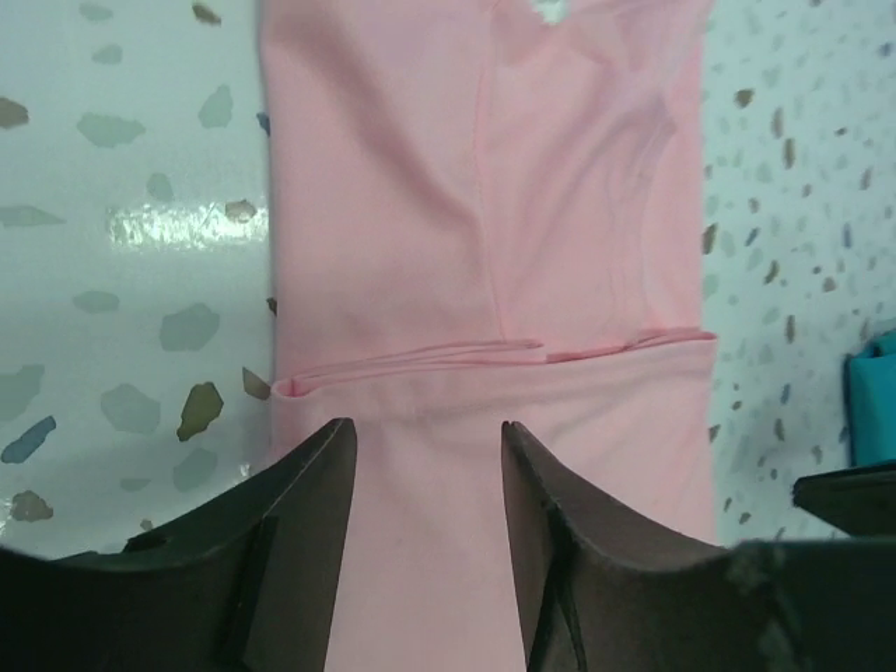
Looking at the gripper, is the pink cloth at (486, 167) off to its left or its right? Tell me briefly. Aligning the TCP with the pink cloth at (486, 167) requires a shift to the right.
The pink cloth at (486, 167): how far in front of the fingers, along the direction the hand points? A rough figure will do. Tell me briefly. The gripper's remaining advance to be level with the pink cloth at (486, 167) is 0.13 meters.
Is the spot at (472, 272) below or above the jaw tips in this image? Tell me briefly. The spot at (472, 272) appears above the jaw tips in the image.
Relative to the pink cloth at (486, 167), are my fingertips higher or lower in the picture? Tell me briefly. The fingertips are lower in the picture.
